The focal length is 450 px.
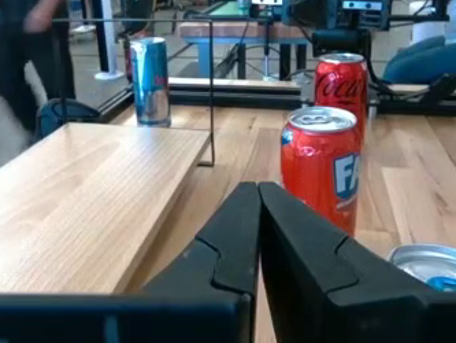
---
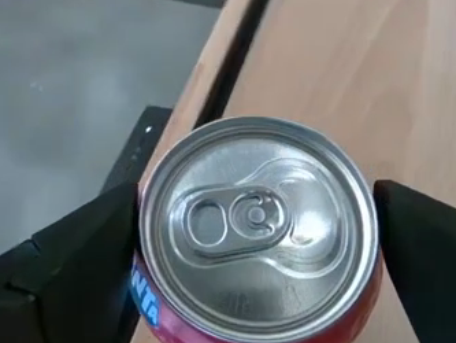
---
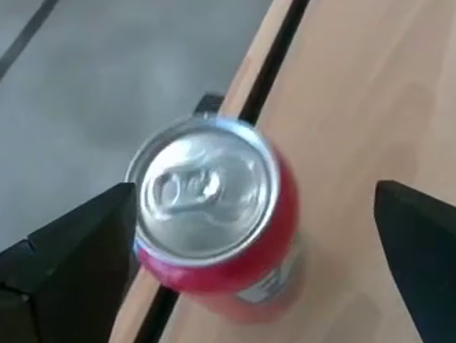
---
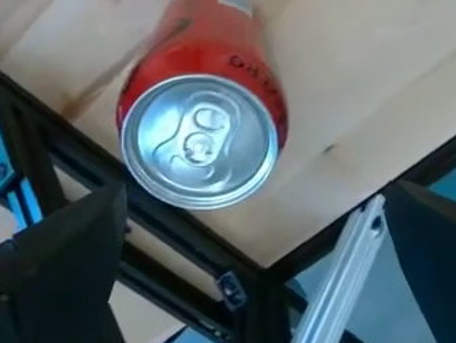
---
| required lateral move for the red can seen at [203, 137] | left |
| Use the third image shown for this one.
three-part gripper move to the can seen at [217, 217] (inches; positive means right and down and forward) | (0, 1, 1) |
